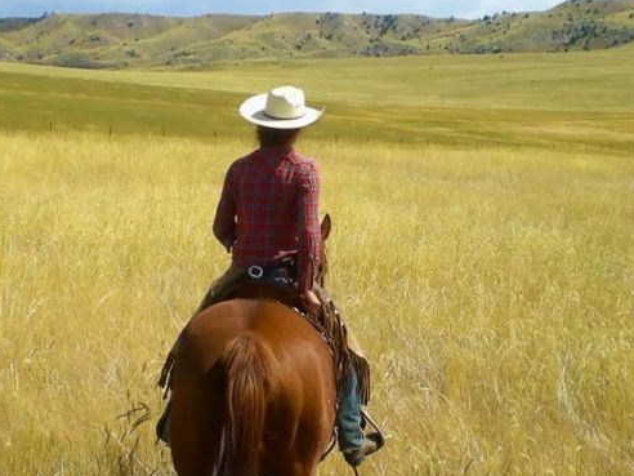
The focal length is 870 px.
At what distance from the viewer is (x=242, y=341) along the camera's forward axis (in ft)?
10.3

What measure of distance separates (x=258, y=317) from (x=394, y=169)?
25.3 m

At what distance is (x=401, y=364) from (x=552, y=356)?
3.93 feet

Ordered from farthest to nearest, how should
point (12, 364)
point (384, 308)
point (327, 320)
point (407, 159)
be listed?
point (407, 159), point (384, 308), point (12, 364), point (327, 320)

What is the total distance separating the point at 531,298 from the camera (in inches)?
392

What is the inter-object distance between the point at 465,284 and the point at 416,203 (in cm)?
940

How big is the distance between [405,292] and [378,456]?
4.24 meters

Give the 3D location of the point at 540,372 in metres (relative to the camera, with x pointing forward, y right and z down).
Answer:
(6.74, 1.70, 1.02)

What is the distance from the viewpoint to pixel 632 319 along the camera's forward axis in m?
8.89

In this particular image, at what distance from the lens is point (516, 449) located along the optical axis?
5.37 metres

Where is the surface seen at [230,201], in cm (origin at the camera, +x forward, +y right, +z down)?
(434, -44, -18)

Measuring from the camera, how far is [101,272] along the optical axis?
9.06 metres

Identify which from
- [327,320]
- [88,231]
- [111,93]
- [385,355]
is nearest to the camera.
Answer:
[327,320]

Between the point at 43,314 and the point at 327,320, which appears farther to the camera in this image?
the point at 43,314

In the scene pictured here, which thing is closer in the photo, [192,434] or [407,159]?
[192,434]

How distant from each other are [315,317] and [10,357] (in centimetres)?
310

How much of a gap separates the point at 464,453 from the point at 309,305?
69.4 inches

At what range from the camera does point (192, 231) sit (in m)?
11.9

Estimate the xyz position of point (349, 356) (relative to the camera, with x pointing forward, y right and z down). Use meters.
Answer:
(4.18, 0.16, 0.57)

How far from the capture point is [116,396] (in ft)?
18.8

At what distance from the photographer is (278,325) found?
11.3ft

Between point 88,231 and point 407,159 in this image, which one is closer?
point 88,231

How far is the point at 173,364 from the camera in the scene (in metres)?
3.91
